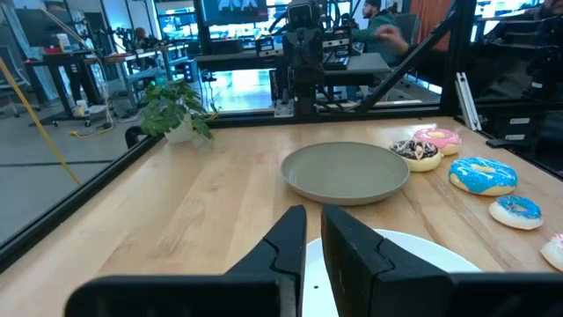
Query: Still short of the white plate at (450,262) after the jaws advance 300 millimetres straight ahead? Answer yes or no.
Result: no
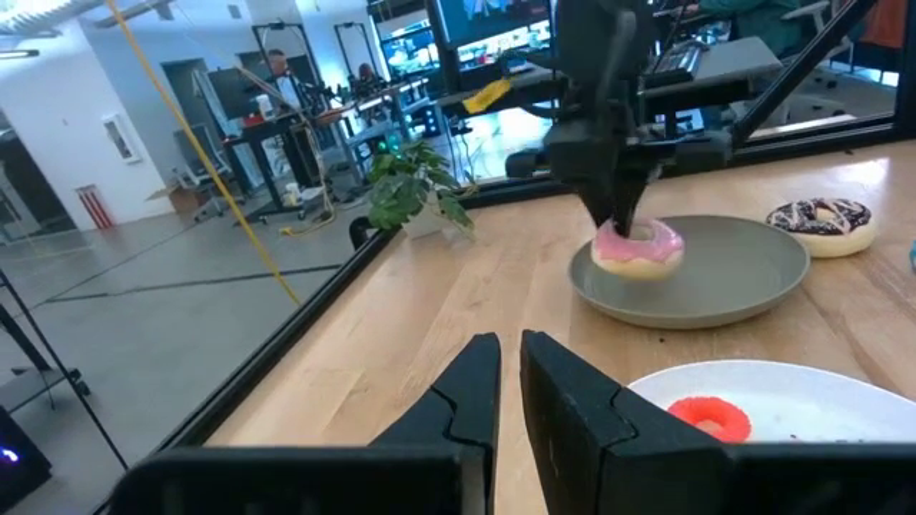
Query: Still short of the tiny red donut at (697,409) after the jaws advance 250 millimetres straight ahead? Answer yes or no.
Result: no
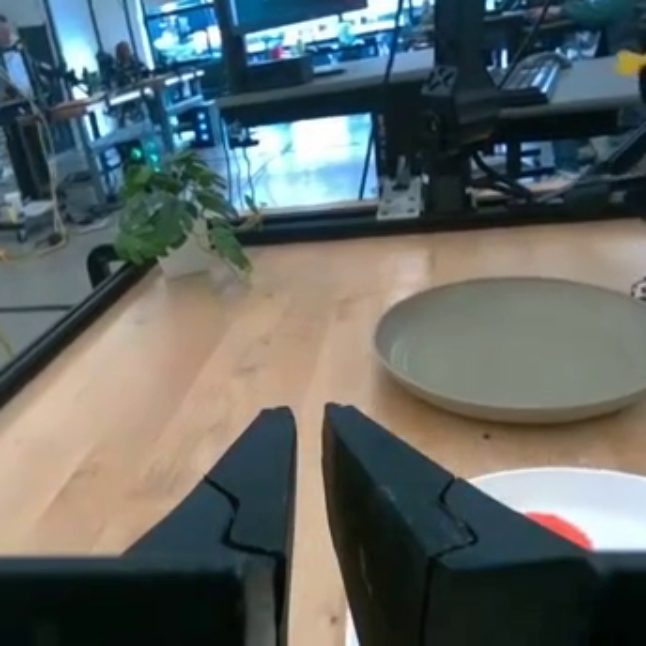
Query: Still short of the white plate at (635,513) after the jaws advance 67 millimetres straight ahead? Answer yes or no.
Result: yes
